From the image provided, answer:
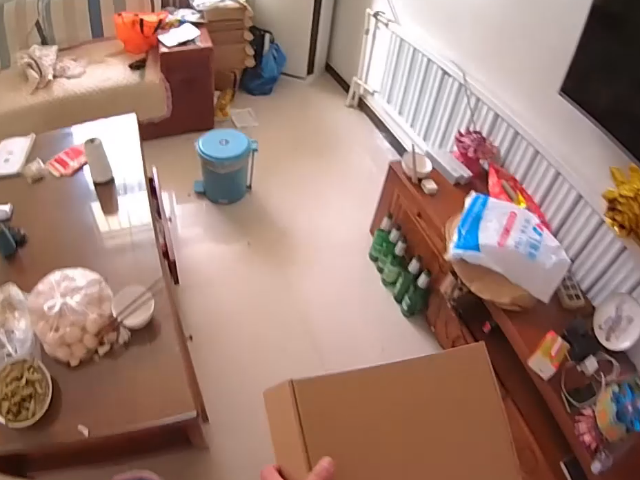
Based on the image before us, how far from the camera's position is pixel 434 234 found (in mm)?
1572

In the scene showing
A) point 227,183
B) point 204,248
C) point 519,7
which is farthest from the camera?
point 227,183

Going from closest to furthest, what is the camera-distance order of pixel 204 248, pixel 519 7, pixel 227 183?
pixel 519 7 < pixel 204 248 < pixel 227 183

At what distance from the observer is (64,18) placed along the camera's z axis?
2.081 m

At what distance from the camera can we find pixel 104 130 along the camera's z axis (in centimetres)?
160.0

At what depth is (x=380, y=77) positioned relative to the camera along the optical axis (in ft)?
8.113

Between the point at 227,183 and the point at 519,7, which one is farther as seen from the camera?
the point at 227,183

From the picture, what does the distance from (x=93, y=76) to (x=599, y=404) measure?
278.2cm

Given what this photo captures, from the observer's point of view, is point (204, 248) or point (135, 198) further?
point (204, 248)

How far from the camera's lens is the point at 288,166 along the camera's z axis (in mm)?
2357

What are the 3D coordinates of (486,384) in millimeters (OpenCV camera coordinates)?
(248, 210, 565)

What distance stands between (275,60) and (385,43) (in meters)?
0.784

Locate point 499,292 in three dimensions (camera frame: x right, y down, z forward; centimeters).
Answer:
(60.5, 17.6, 133.0)

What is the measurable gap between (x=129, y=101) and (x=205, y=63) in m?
0.474

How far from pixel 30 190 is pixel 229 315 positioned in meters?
0.924

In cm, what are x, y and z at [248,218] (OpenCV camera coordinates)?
(-34.5, -10.2, 202.9)

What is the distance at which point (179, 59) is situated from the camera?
204.2 centimetres

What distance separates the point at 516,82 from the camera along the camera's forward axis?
150.4 cm

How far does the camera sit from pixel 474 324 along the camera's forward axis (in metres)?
1.464

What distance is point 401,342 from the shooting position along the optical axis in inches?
67.03

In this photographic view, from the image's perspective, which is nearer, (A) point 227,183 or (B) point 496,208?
(B) point 496,208

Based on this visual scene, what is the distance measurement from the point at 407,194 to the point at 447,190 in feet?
0.614

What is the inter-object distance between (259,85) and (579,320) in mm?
2282
